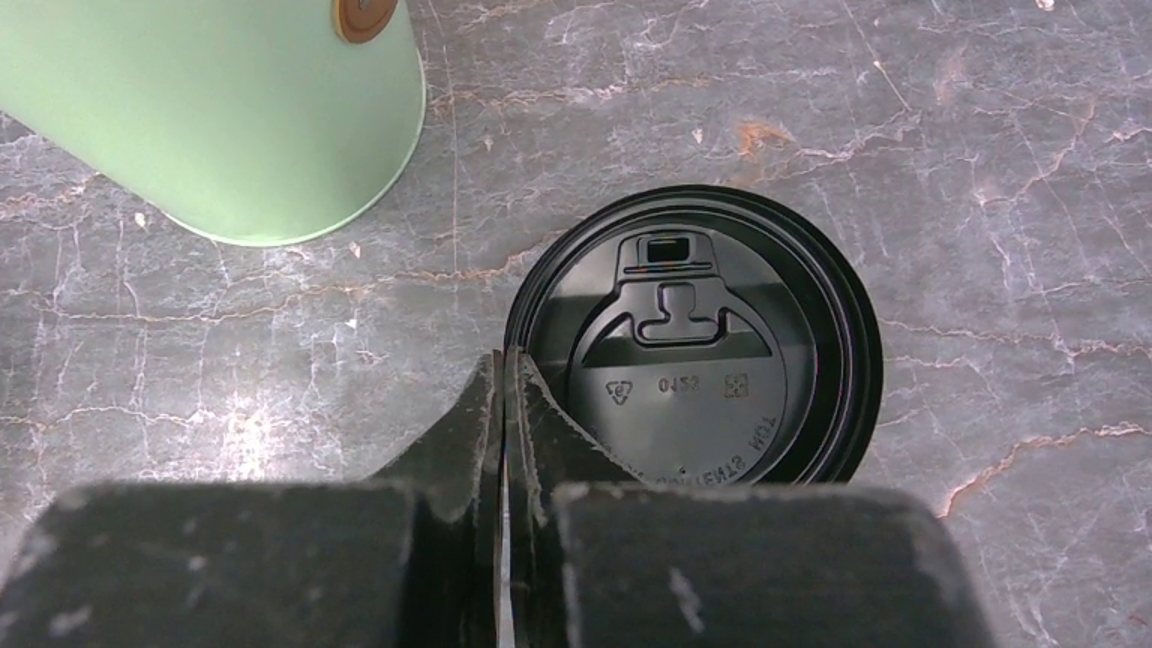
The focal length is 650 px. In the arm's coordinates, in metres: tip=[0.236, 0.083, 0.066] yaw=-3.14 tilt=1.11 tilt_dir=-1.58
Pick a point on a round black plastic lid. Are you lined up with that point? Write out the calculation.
Round black plastic lid: at (695, 329)
Where the gripper would land, going straight down: (505, 387)
Gap right in the picture ≈ 0.048 m
Gap up in the picture ≈ 0.011 m
Picture right, in the arm's axes = (cos(yaw), sin(yaw)) = (cos(-3.14), sin(-3.14)) = (-1.000, -0.002)
Picture up, in the arm's axes = (-sin(yaw), cos(yaw)) = (0.002, -1.000)
Move = gap right × picture right + gap up × picture up = 0.048 × (-1.000, -0.002) + 0.011 × (0.002, -1.000) = (-0.048, -0.011) m
Goal = tip + move = (0.236, 0.083) + (-0.048, -0.011) = (0.188, 0.072) m
Length of the move = √((-0.048)² + (-0.011)²) = 0.049 m
Lined up (within 0.02 m)? 0.049 ≥ 0.02, so no
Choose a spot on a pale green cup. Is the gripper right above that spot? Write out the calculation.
Pale green cup: at (147, 41)
Where the gripper would land, going straight down: (505, 387)
Gap right in the picture ≈ -0.059 m
Gap up in the picture ≈ 0.047 m
Picture right, in the arm's axes = (cos(yaw), sin(yaw)) = (cos(-3.14), sin(-3.14)) = (-1.000, -0.002)
Picture up, in the arm's axes = (-sin(yaw), cos(yaw)) = (0.002, -1.000)
Move = gap right × picture right + gap up × picture up = -0.059 × (-1.000, -0.002) + 0.047 × (0.002, -1.000) = (0.059, -0.047) m
Goal = tip + move = (0.236, 0.083) + (0.059, -0.047) = (0.295, 0.036) m
Length of the move = √(0.059² + (-0.047)²) = 0.075 m
Lined up (within 0.02 m)? 0.075 ≥ 0.02, so no
